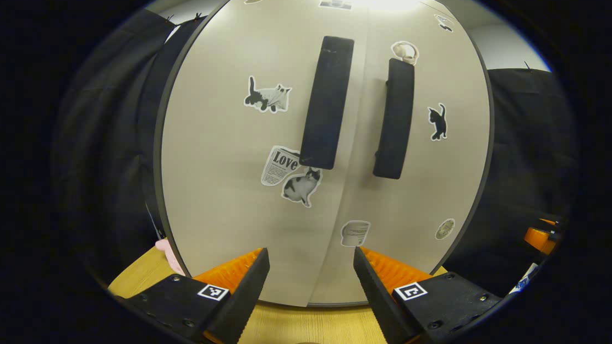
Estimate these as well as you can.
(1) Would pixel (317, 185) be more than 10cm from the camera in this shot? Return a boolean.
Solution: true
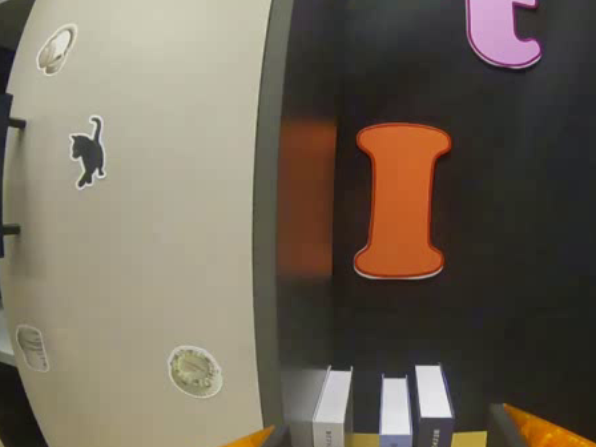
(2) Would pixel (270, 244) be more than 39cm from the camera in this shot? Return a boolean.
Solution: false
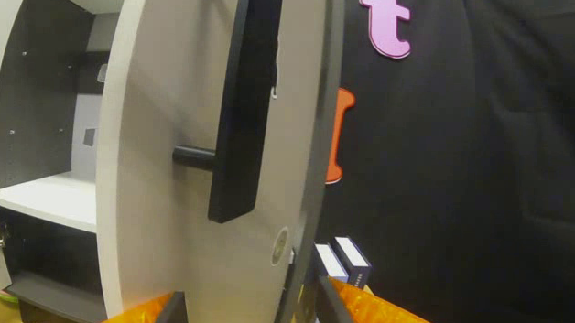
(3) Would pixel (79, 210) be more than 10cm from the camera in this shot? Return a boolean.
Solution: true
